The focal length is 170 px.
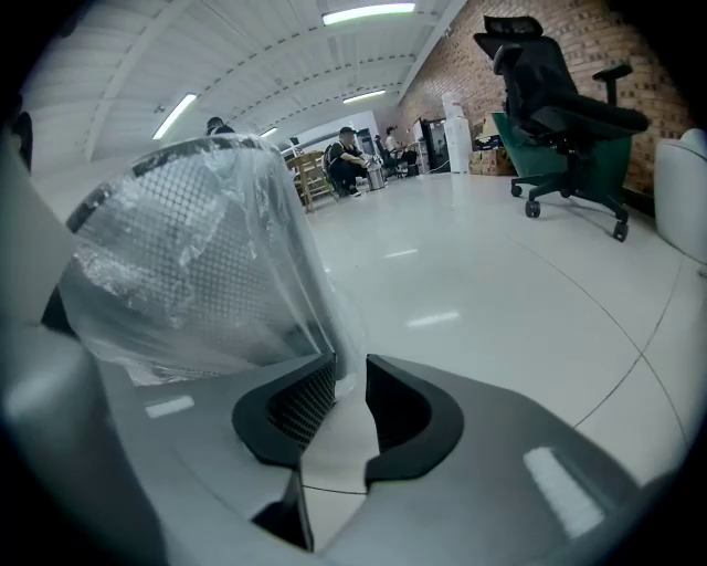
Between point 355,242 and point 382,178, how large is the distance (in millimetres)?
2157

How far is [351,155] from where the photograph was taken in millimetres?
2170

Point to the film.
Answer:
(198, 266)

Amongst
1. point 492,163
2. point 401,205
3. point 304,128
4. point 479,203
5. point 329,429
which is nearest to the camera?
point 329,429

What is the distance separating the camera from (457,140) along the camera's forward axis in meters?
1.737

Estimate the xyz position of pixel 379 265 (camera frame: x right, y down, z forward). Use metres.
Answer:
(0.072, -0.035, 0.444)

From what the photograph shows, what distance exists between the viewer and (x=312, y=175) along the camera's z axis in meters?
4.652

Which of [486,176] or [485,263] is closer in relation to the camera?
[485,263]

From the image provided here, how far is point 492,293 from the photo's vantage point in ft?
0.815

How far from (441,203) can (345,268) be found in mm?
710

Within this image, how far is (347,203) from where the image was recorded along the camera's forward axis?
5.680 ft

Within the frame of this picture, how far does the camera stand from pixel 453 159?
2.019m

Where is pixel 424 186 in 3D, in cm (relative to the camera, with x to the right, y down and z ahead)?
(73.8, -94.7, 150.5)

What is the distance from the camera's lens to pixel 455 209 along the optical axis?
2.208 ft

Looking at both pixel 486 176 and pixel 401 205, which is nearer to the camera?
pixel 401 205

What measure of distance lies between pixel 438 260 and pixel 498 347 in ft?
0.832

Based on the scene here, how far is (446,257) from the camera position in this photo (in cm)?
38.6

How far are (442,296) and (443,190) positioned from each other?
48.77 inches
